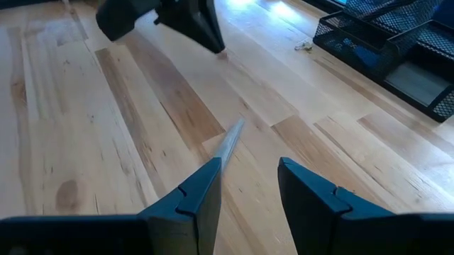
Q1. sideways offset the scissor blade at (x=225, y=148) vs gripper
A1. 0.016 m left

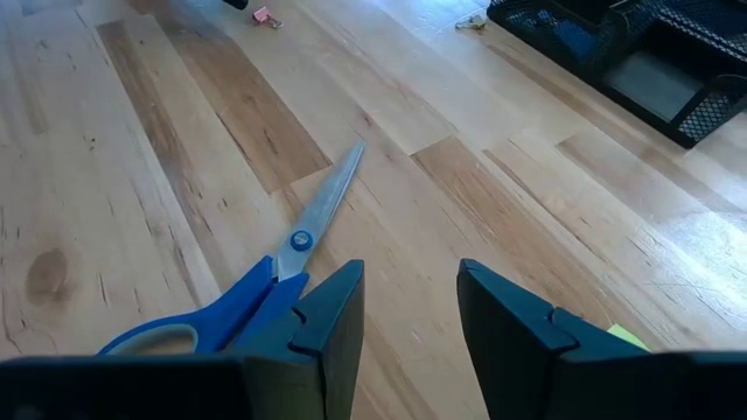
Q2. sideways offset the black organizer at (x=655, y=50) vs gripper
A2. 0.229 m right

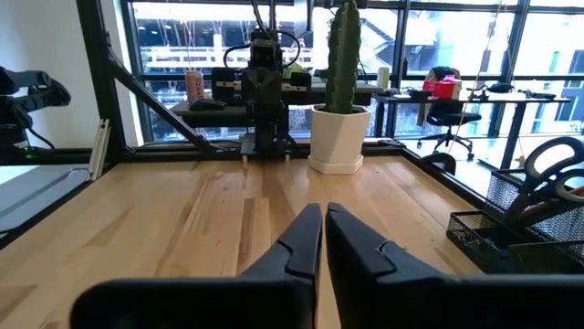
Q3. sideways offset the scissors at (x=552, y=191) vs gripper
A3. 0.275 m right

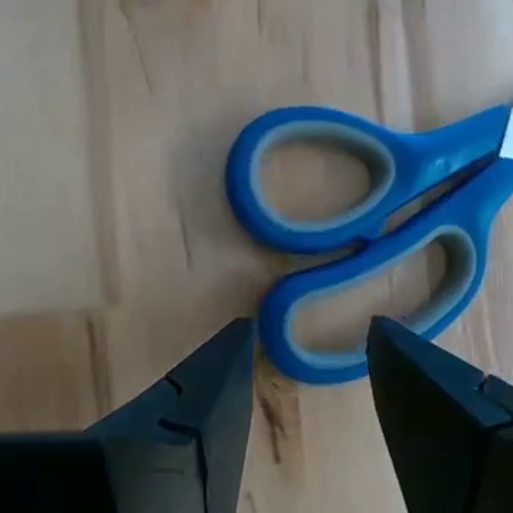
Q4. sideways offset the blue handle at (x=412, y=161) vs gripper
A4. 0.029 m right

